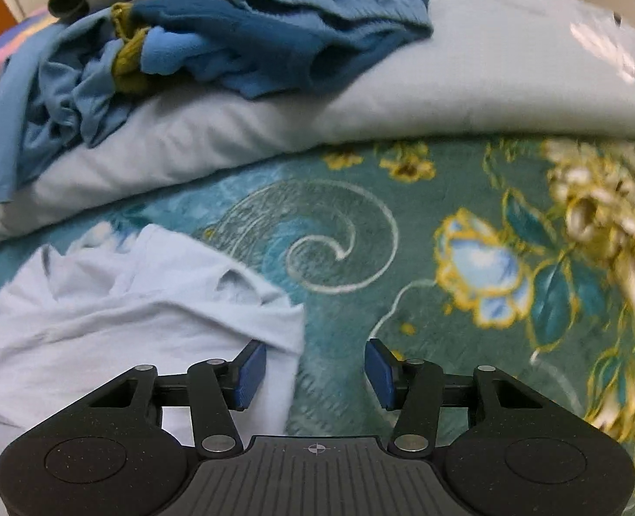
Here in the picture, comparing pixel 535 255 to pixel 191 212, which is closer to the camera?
pixel 535 255

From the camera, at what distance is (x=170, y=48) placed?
201mm

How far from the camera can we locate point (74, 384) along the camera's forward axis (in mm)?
182

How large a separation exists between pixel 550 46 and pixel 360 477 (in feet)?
1.517

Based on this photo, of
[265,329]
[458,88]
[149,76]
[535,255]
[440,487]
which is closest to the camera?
[440,487]

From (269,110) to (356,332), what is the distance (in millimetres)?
175

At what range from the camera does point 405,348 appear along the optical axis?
7.16 inches

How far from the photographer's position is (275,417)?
0.145 meters

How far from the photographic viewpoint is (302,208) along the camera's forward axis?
0.779 ft

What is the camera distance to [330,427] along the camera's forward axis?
0.165 metres

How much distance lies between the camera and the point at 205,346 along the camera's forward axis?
0.158 meters

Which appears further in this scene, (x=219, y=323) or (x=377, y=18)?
(x=377, y=18)

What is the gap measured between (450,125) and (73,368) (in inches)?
14.21

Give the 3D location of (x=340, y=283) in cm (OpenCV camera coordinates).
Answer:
(1.4, 1.6, 20.7)

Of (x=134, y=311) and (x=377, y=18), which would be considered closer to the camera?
(x=134, y=311)

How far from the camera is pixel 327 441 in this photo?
58 mm

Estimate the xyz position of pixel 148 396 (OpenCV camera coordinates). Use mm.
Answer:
(-43, 35, 70)

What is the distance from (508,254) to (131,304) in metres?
0.254

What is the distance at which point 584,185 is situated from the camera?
221 millimetres

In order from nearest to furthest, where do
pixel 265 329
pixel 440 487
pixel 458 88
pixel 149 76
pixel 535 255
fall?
pixel 440 487
pixel 265 329
pixel 535 255
pixel 458 88
pixel 149 76

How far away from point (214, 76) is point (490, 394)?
291 mm

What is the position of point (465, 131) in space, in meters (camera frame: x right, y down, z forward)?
(0.128, -0.111, 0.247)

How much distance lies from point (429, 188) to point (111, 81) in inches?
11.51
